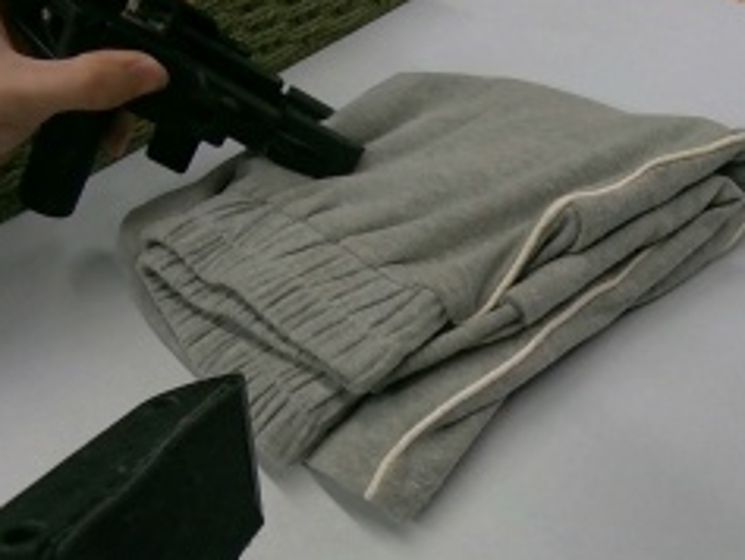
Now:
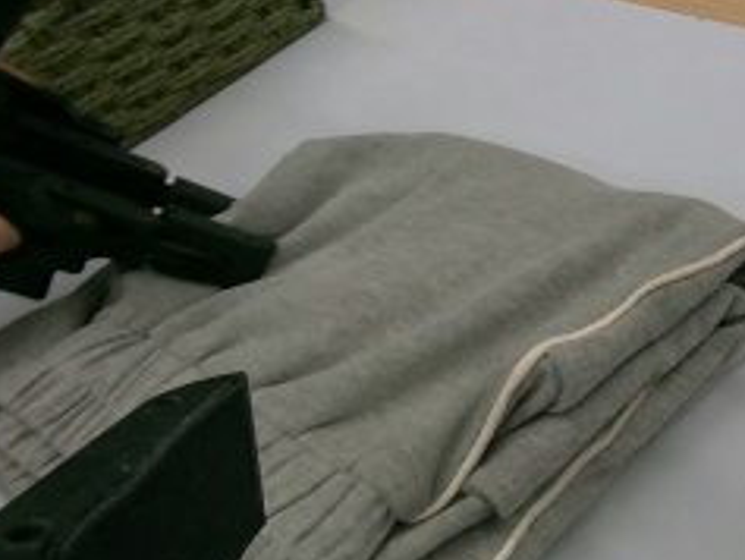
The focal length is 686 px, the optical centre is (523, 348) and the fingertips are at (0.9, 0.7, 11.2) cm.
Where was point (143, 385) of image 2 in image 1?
[260, 234]
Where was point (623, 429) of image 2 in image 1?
[627, 276]
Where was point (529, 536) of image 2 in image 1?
[546, 342]
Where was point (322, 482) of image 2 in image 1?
[394, 294]
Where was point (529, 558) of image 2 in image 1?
[545, 359]
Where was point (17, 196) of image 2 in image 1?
[185, 75]
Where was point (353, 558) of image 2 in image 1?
[415, 337]
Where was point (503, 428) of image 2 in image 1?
[533, 261]
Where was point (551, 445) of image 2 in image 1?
[569, 272]
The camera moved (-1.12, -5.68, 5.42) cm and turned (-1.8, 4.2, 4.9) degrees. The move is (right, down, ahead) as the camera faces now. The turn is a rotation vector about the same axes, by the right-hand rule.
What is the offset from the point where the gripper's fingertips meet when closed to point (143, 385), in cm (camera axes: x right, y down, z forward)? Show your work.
In image 1: (260, 234)
Lens distortion: small
With the camera's turn undone = (260, 234) rotated by (1.8, -4.2, -4.9) degrees = (189, 234)
Shift in y = 234 - 385 = -151 px
Pixels from centre = 234 - 348 = -114 px
Depth = (focal length · move down - pixels from centre · move ahead) / shift = (686 · (-5.68) - (-114) · 5.42) / (-151) = (-3896.48 - (-617.88)) / (-151) = -3278.6 / (-151) = 21.7 cm
Right of the camera = (x - centre x) · depth / focal length = (143 - 523) · 21.7 / 686 = -12.0 cm
Down from the camera = (y - centre y) · depth / focal length = (385 - 348) · 21.7 / 686 = 1.2 cm
Offset = (right, down, depth) - fingertips = (-12.0, 1.2, 21.7) - (0.9, 0.7, 11.2) = (-12.9, 0.5, 10.5) cm
Between the fingers? no
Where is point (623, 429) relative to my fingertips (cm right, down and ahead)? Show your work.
In image 1: (627, 276)
Lens distortion: small
With the camera's turn undone = (627, 276) rotated by (1.8, -4.2, -4.9) degrees = (569, 248)
Shift in y = 248 - 429 = -181 px
Pixels from centre = 248 - 348 = -100 px
Depth = (focal length · move down - pixels from centre · move ahead) / shift = (686 · (-5.68) - (-100) · 5.42) / (-181) = (-3896.48 - (-542)) / (-181) = -3354.48 / (-181) = 18.5 cm
Right of the camera = (x - centre x) · depth / focal length = (623 - 523) · 18.5 / 686 = 2.7 cm
Down from the camera = (y - centre y) · depth / focal length = (429 - 348) · 18.5 / 686 = 2.2 cm
Offset = (right, down, depth) - fingertips = (2.7, 2.2, 18.5) - (0.9, 0.7, 11.2) = (1.8, 1.5, 7.3) cm
Between the fingers? no
